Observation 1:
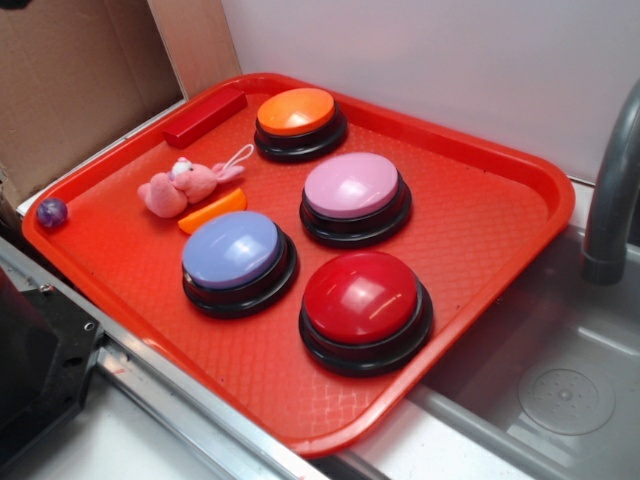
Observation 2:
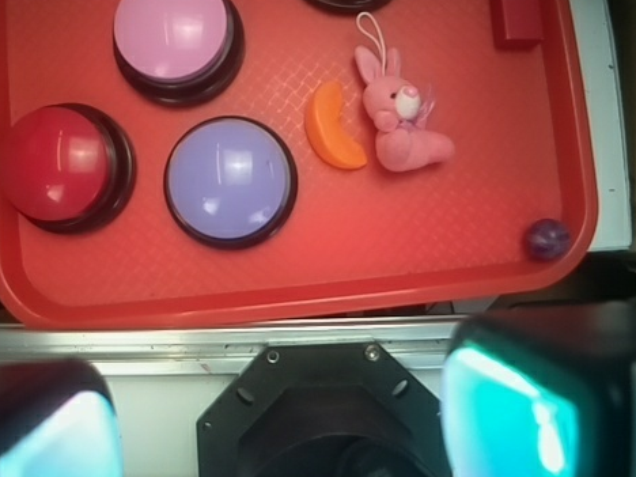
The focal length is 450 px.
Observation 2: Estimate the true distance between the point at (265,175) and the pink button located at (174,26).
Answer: Approximately 4.3 in
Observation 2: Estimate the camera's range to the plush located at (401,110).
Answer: Approximately 10.7 in
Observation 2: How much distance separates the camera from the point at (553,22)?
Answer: Approximately 12.0 in
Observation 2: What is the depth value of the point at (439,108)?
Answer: Approximately 12.1 in
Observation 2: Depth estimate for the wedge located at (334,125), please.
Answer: Approximately 11.4 in
